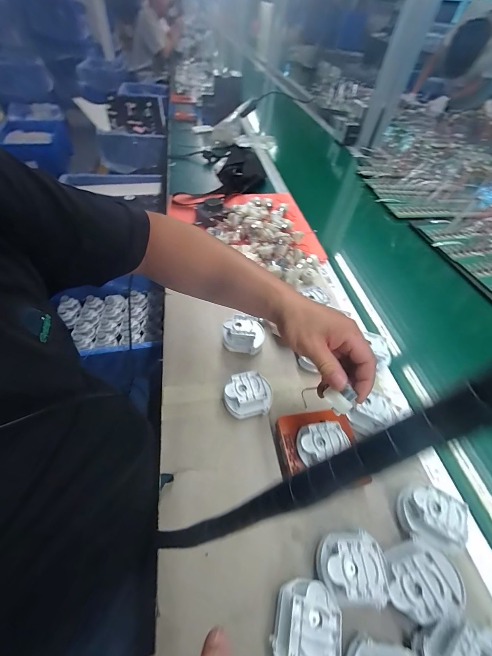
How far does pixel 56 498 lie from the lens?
234 millimetres

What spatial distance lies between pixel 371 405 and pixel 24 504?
38.8 centimetres

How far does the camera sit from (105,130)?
5.351ft

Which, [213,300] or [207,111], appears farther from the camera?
[207,111]

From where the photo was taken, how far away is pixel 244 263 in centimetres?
34.0

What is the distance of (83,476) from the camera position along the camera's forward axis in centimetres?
26.6

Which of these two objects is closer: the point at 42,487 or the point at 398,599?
the point at 42,487

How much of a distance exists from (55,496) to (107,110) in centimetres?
214.4

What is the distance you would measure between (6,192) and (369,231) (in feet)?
3.731

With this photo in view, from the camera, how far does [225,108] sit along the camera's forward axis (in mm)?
1245

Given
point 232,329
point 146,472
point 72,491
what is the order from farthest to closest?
point 232,329 > point 146,472 > point 72,491

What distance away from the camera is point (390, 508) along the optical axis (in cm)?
34.0

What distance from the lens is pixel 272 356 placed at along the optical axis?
0.482 m

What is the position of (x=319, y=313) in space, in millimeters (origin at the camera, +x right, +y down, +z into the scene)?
(82, -15, 303)

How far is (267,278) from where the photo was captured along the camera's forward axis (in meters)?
0.327

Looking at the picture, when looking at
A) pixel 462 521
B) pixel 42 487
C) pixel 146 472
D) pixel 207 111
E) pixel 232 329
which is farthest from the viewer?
pixel 207 111

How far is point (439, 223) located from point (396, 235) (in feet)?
0.585

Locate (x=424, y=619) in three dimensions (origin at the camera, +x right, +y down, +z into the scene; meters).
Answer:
(0.167, 0.272, 0.252)

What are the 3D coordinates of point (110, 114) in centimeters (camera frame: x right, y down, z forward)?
(-81.7, -128.1, 166.7)

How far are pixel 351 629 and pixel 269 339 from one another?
367 mm

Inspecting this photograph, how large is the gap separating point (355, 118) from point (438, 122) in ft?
2.553

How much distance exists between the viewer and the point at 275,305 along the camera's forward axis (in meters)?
0.316
